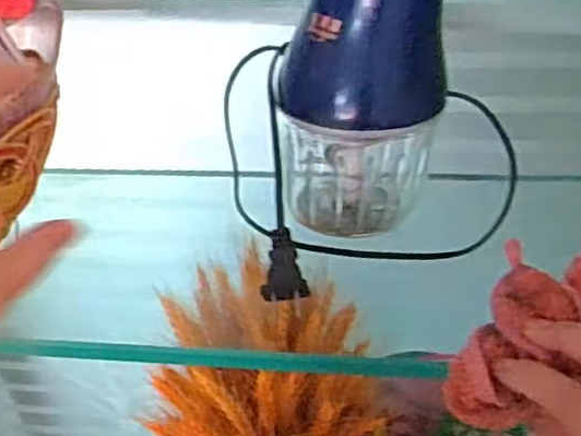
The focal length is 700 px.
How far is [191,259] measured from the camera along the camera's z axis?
558 millimetres

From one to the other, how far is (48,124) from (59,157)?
0.384 feet

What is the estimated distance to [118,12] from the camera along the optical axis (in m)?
0.501

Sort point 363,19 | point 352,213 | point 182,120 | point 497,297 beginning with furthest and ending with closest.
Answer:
1. point 182,120
2. point 352,213
3. point 363,19
4. point 497,297

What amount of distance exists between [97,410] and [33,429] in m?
0.090

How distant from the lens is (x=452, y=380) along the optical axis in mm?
358

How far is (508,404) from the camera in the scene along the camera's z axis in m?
0.348

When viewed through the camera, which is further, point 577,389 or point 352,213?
point 352,213

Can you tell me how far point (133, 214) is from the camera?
1.771 ft

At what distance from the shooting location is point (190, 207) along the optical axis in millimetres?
547

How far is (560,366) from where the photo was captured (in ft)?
1.129

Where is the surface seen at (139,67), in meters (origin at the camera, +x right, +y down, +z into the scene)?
(-0.109, -0.108, 0.511)

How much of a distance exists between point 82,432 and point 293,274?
47.2cm

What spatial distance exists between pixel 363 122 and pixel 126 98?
0.184 meters

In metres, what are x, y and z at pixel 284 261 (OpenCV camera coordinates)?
(-0.004, 0.025, 0.399)

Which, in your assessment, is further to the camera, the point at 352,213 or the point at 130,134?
the point at 130,134

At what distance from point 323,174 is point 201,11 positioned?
0.150m

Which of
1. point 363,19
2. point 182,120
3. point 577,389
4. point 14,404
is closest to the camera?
point 577,389

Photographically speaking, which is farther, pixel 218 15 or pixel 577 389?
pixel 218 15

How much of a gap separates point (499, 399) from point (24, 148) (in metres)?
0.277

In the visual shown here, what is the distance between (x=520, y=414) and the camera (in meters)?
0.351

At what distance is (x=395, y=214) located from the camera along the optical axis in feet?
1.531

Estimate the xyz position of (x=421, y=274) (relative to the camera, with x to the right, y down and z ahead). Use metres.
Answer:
(0.106, 0.049, 0.608)
